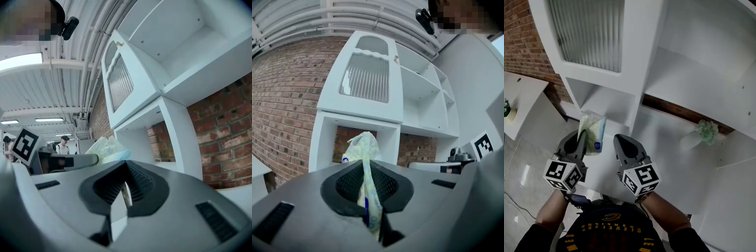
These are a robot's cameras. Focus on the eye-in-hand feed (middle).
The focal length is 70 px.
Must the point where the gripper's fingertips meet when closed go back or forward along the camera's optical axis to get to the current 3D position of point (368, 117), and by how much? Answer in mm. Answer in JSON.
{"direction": "forward", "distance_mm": 131}

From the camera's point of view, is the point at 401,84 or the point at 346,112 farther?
the point at 401,84

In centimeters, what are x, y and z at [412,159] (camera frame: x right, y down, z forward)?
(34.7, 32.3, 68.3)

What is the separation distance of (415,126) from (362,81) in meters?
0.282

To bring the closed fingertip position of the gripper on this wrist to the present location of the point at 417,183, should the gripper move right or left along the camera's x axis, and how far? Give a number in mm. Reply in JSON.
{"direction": "right", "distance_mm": 43}

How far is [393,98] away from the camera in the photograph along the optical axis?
0.884 ft

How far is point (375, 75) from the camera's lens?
0.896 ft

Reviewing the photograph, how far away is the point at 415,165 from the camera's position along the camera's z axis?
138mm

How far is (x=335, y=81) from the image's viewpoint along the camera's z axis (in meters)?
0.209

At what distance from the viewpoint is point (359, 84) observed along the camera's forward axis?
9.66 inches

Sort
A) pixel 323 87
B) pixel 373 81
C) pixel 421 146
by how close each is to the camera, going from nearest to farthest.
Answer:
pixel 323 87 → pixel 373 81 → pixel 421 146

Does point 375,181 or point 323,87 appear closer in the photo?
point 375,181

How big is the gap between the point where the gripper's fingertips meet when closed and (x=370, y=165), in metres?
0.012

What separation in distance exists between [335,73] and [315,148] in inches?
10.79

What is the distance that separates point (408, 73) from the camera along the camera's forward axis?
37.9 centimetres

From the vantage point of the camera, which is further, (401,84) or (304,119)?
(304,119)

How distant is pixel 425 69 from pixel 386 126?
787mm

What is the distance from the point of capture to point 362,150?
115mm

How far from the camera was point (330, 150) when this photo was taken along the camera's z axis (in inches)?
12.32

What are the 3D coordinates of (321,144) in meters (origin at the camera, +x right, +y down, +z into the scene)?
(-0.187, 0.064, 0.202)

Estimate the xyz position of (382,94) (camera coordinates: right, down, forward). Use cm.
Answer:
(1.9, -11.6, 26.6)

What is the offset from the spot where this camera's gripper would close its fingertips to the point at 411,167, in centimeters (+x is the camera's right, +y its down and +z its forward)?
(8.3, 3.4, 3.3)

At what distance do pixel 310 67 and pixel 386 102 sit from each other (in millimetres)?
857

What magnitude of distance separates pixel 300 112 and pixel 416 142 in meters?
1.079

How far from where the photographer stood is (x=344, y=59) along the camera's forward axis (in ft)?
0.753

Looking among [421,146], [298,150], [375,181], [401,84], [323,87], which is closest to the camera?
[375,181]

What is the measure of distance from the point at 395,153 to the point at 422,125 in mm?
497
